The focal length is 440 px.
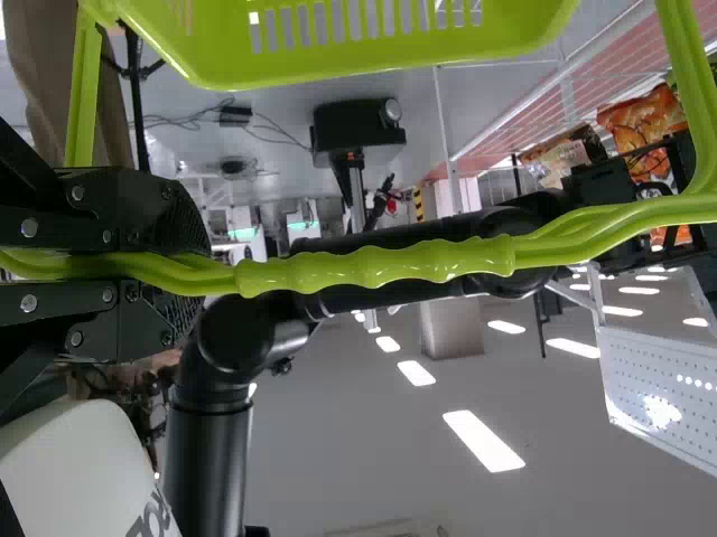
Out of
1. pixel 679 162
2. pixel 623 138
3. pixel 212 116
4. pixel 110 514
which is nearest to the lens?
pixel 110 514

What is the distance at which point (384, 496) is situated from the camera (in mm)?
2855

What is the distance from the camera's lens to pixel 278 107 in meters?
2.70

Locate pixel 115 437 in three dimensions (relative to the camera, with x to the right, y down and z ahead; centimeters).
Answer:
(-15.1, 10.9, 27.3)

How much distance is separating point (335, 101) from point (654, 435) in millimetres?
2453

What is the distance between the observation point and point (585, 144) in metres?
0.68

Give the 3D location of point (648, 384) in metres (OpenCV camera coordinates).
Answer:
(0.475, 0.197, 0.712)

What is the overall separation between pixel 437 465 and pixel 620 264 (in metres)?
3.12

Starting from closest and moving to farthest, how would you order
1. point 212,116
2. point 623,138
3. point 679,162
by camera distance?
point 679,162 < point 623,138 < point 212,116

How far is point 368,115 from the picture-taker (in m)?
2.74

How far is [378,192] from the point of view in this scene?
2.85 m

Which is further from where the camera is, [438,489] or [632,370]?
[438,489]

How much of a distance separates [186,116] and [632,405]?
2.69m

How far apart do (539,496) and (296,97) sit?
9.175 feet

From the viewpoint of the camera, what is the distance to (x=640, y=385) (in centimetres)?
73.1

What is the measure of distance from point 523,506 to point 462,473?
483 mm

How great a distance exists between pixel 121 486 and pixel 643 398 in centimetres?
78.2

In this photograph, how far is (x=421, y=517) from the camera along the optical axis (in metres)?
2.61

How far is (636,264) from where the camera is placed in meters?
0.36

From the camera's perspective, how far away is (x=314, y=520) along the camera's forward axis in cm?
271.2

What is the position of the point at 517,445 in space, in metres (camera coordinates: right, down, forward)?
(1.167, 1.335, 3.206)

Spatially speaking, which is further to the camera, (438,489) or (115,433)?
(438,489)

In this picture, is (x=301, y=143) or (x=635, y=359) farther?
(x=301, y=143)
